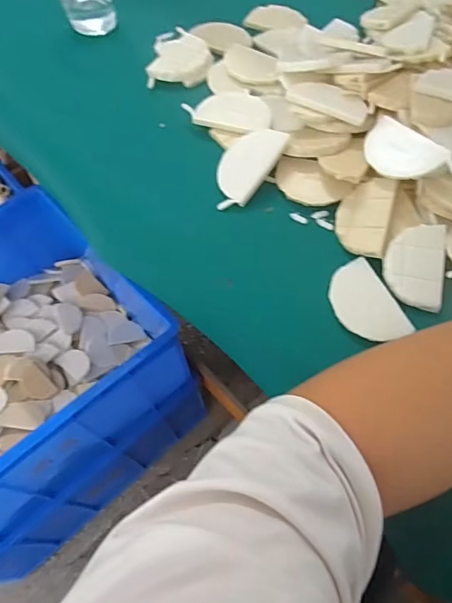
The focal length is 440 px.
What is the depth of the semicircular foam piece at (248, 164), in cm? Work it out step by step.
Endpoints: (275, 130), (218, 209)
Actual size ≈ 8.1 cm
Size in pixels = sqrt((275 - 218)^2 + (209 - 130)^2) = 97 px
Distance = focal length * actual size / size in pixels = 440 * 8.1 / 97 = 36.7 cm
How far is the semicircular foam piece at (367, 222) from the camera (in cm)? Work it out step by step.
Endpoints: (375, 176), (357, 255)
Actual size ≈ 6.3 cm
Size in pixels = sqrt((375 - 357)^2 + (255 - 176)^2) = 81 px
Distance = focal length * actual size / size in pixels = 440 * 6.3 / 81 = 34.2 cm
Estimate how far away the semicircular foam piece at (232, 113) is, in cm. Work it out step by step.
Endpoints: (184, 109), (270, 109)
Actual size ≈ 7.7 cm
Size in pixels = 270 - 184 = 86 px
Distance = focal length * actual size / size in pixels = 440 * 7.7 / 86 = 39.4 cm
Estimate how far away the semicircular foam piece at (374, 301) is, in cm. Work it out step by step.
Endpoints: (339, 267), (392, 340)
Actual size ≈ 6.5 cm
Size in pixels = sqrt((392 - 339)^2 + (340 - 267)^2) = 90 px
Distance = focal length * actual size / size in pixels = 440 * 6.5 / 90 = 31.8 cm
